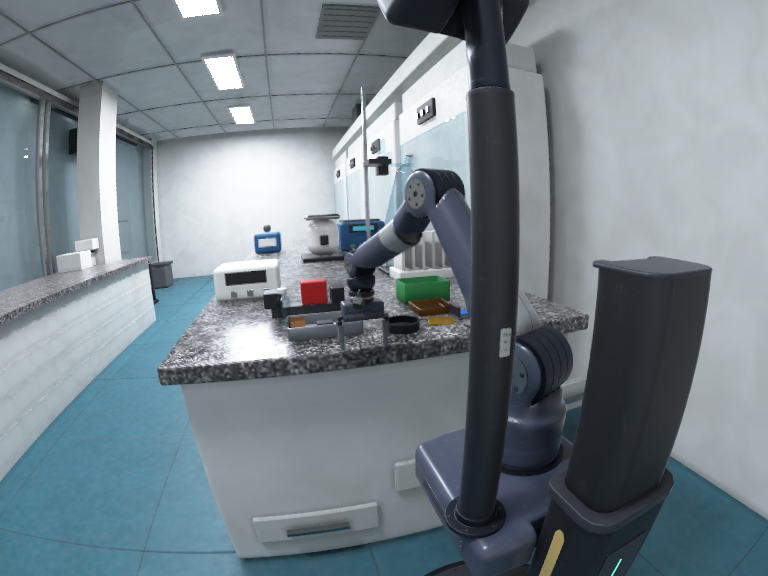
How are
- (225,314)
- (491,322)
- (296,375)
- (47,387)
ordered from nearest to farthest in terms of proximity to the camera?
(491,322), (296,375), (225,314), (47,387)

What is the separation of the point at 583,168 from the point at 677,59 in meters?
0.999

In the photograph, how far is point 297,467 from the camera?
3.783 ft

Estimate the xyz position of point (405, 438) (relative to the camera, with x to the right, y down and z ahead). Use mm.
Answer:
(75, 522, 1234)

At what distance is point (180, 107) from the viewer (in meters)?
5.513

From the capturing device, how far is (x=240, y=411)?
1067 mm

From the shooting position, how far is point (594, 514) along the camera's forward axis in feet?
1.095

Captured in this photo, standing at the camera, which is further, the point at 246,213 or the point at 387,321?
the point at 246,213

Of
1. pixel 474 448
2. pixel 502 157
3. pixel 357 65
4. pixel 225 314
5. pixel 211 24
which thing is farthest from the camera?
pixel 357 65

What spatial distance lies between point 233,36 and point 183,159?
215.76 inches

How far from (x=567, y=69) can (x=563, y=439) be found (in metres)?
2.505

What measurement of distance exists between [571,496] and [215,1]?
155.94 inches

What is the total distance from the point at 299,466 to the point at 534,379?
0.943 meters

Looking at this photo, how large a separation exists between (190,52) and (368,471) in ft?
15.630

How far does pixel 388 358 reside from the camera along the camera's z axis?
3.579 feet

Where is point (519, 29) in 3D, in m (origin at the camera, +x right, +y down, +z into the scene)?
(1.122, -2.141, 2.465)

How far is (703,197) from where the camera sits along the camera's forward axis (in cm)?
133.1

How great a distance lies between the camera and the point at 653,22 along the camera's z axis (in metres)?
1.311

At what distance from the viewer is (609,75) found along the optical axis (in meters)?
1.752

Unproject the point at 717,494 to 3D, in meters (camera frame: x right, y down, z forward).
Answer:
(1.674, 1.037, 1.149)

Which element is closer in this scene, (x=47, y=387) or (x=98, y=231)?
(x=47, y=387)

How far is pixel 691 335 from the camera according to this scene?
11.78 inches
